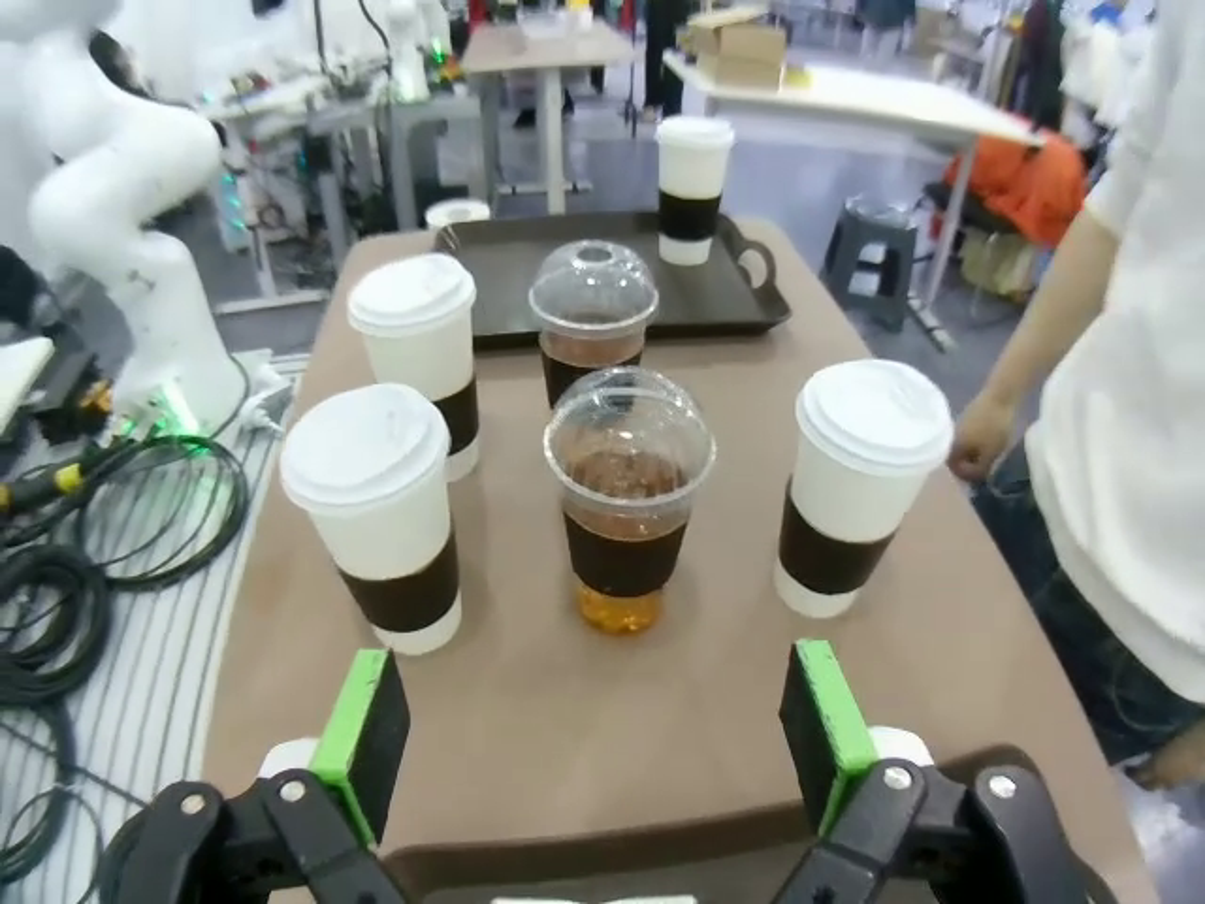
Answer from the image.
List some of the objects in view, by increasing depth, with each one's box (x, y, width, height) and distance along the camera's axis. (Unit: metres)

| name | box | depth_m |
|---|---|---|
| white paper cup | [281, 384, 180, 271] | 0.311 |
| white paper cup | [774, 360, 179, 258] | 0.334 |
| clear plastic cup | [544, 367, 171, 268] | 0.336 |
| white paper cup | [348, 254, 132, 226] | 0.418 |
| clear plastic cup | [529, 241, 130, 166] | 0.435 |
| white paper cup | [657, 117, 77, 149] | 0.689 |
| black serving tray | [435, 211, 356, 139] | 0.756 |
| cardboard box | [683, 8, 104, 81] | 1.519 |
| white table | [665, 51, 378, 297] | 1.718 |
| white paper cup | [426, 198, 65, 32] | 1.939 |
| white table | [461, 21, 175, 194] | 2.087 |
| gray plastic stool | [821, 196, 96, 135] | 2.184 |
| orange jacket | [945, 132, 141, 115] | 2.187 |

